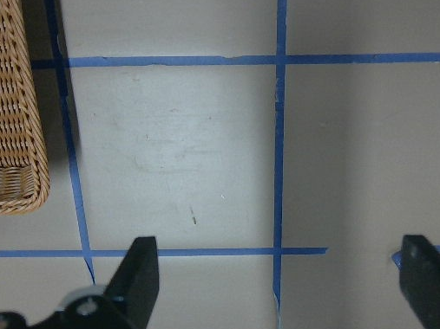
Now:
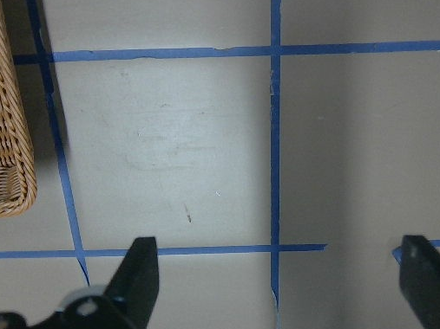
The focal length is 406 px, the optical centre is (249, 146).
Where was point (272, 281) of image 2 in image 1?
[273, 284]
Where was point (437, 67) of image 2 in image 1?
[435, 77]
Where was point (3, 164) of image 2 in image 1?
[16, 164]
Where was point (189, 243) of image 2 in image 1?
[194, 245]
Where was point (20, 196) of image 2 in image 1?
[33, 193]
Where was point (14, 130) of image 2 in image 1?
[30, 130]
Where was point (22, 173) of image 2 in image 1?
[37, 171]
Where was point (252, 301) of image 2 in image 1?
[253, 304]
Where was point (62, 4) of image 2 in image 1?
[79, 12]
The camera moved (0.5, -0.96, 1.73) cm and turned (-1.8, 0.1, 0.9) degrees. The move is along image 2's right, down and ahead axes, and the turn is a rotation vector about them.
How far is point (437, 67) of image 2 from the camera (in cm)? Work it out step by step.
Match in image 1: (435, 77)
Lens distortion: small
With the camera's turn undone = (435, 77) rotated by (1.8, -0.1, -0.9) degrees = (434, 61)
Disparity in y = 61 - 67 = -6 px, too small to triangulate
Estimated depth: about 42.1 cm
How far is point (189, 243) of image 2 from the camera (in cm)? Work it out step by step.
Match in image 1: (194, 245)
Lens distortion: small
With the camera's turn undone = (194, 245) rotated by (1.8, -0.1, -0.9) degrees = (195, 232)
Disparity in y = 232 - 243 = -11 px
Pixels from centre = 232 - 146 = 86 px
Depth = (focal length * move down - pixels from centre * move ahead) / disparity = (406 * (-0.96) - 86 * 1.73) / (-11) = (-389.76 - 148.78) / (-11) = -538.54 / (-11) = 49.0 cm
